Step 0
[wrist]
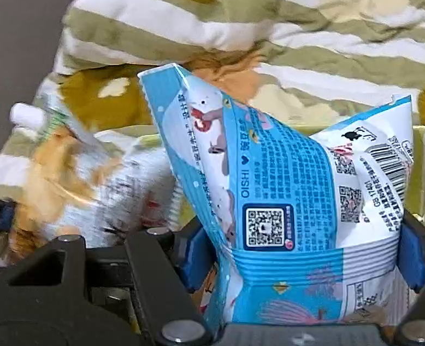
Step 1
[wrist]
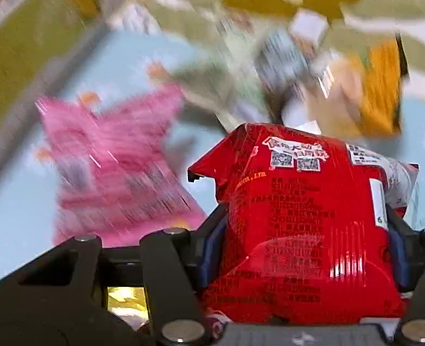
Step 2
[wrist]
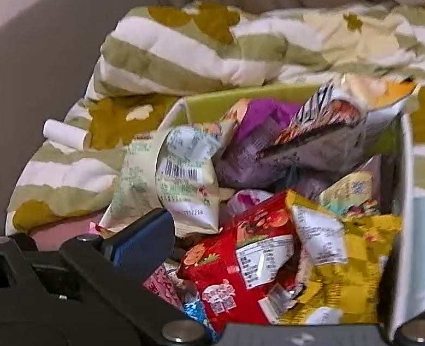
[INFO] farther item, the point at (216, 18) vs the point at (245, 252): point at (216, 18)
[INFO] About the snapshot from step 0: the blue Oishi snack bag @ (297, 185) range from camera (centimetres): 10.3
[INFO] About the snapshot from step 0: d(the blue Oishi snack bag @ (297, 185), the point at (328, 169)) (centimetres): 1.0
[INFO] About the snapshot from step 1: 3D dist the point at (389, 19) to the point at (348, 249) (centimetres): 65.7
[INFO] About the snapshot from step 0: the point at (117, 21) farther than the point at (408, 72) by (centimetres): 10.5
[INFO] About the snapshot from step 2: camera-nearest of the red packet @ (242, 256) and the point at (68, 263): point at (68, 263)
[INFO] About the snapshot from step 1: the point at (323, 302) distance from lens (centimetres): 9.7
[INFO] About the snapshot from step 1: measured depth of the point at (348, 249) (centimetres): 10.2
